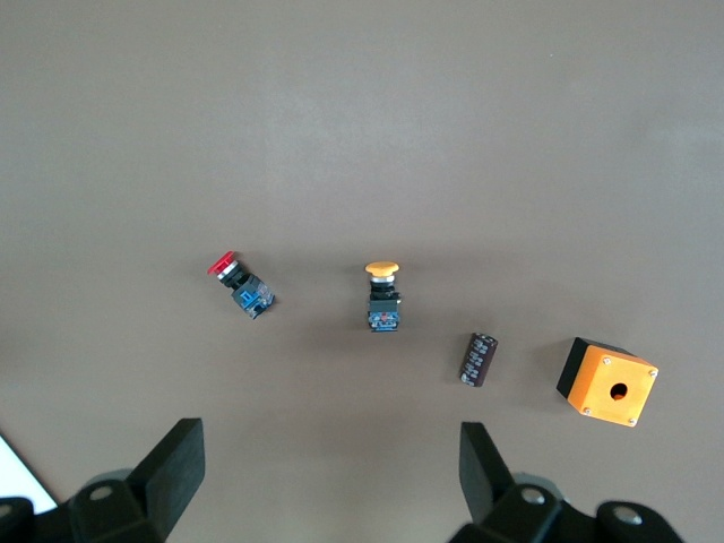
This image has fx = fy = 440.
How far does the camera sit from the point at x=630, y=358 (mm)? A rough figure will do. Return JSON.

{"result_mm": 512}

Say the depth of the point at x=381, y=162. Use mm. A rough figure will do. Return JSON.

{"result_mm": 510}

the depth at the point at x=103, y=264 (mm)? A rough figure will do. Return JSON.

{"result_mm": 525}

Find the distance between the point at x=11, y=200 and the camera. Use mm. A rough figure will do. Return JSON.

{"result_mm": 508}

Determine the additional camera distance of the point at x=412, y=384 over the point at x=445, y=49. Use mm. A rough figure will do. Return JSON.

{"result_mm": 80}

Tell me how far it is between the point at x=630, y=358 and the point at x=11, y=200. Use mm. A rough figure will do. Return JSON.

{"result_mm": 750}

